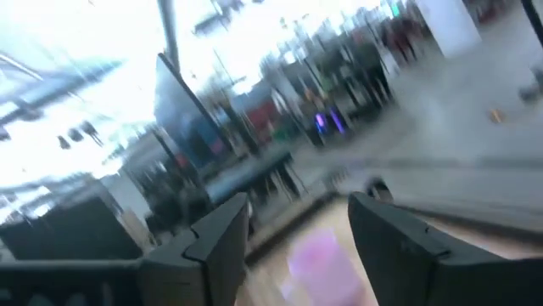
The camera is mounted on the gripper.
(1) Is the spot at pixel (512, 88) less than 5m away from where the picture was taken?
Solution: Yep
(2) Is the spot at pixel (300, 18) less than 10m away from where the picture was taken?
Solution: Yep
(3) Is the spot at pixel (131, 141) less than 2m away from where the picture was taken?
Solution: Nope
(4) Is the spot at pixel (436, 168) less than 1.1m away from where the picture was taken?
Solution: Nope
(5) Is the spot at pixel (170, 94) less than 2m away from where the picture was taken?
Solution: Yep
(6) Is the spot at pixel (331, 104) less than 2m away from where the picture was taken?
Solution: Nope
